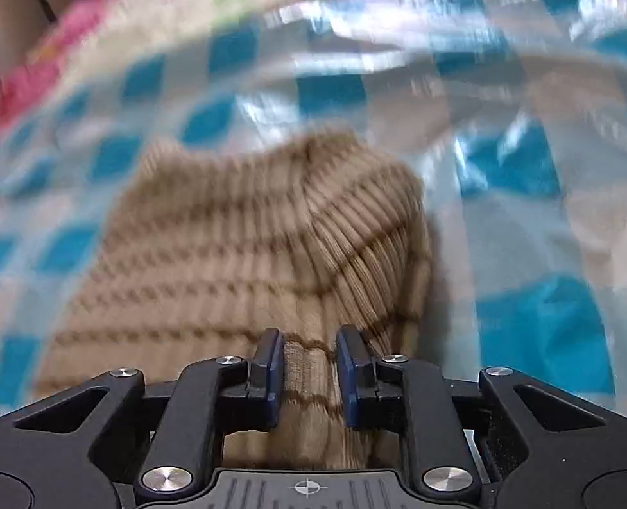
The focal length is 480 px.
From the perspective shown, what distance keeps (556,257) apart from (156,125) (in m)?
0.361

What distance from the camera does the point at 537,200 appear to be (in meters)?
0.214

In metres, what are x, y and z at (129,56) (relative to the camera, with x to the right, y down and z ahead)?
(-0.264, -0.280, 0.606)

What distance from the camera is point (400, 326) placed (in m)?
0.168

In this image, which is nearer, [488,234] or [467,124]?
[488,234]

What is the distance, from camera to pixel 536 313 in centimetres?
17.7

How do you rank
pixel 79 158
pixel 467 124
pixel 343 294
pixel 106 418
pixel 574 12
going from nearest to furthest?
pixel 106 418, pixel 343 294, pixel 467 124, pixel 574 12, pixel 79 158

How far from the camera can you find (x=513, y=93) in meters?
0.258

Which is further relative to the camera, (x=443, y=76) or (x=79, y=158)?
(x=79, y=158)

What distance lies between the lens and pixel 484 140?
0.829 feet

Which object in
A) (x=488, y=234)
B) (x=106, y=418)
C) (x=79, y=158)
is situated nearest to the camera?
(x=106, y=418)

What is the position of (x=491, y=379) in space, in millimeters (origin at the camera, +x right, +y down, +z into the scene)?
(33, 24, 83)

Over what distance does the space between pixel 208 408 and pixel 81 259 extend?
302 millimetres

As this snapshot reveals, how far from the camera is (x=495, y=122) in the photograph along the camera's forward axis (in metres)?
0.257

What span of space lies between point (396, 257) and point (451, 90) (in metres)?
0.162

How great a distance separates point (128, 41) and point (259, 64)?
387 millimetres

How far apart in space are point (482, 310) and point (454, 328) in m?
0.014

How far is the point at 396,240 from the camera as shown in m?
0.172

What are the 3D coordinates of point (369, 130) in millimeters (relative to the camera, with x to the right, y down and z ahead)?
(36, -79, 298)

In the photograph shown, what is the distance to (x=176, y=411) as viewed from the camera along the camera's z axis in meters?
0.076

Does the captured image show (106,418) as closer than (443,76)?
Yes

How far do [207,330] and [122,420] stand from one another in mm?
88

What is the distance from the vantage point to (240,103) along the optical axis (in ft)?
1.229
